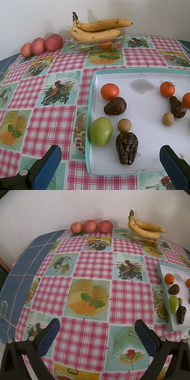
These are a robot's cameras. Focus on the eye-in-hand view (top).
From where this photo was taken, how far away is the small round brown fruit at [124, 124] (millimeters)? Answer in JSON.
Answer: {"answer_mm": 218}
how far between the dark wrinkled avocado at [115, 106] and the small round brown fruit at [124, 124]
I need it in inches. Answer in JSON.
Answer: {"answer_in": 1.5}
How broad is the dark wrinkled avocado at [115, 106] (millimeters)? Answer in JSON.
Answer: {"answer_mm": 45}
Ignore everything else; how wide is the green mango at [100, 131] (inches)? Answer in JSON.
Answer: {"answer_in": 1.5}
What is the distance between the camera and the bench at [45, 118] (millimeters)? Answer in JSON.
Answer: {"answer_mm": 264}
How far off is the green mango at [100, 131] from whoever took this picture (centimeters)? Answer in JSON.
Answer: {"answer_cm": 20.0}
